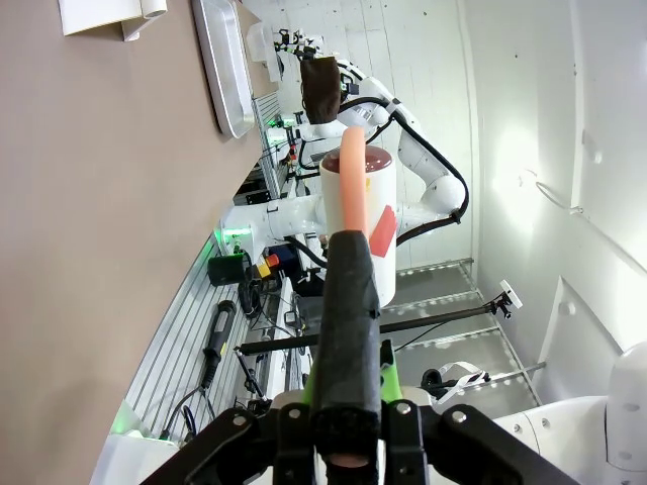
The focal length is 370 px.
the surface at column 128, row 36 depth from viewpoint:
35.9 cm.
the surface at column 590, row 148 z-depth:
208.4 cm.
estimated depth of the surface at column 345, row 348:
11.3 cm.
distance the surface at column 389, row 456 to the surface at column 521, row 351:
433.7 cm.
direct distance the surface at column 128, row 36–the surface at column 595, row 163:
280.1 cm.
camera-nearest of the surface at column 521, row 351 and the surface at column 329, row 90:
The surface at column 329, row 90.
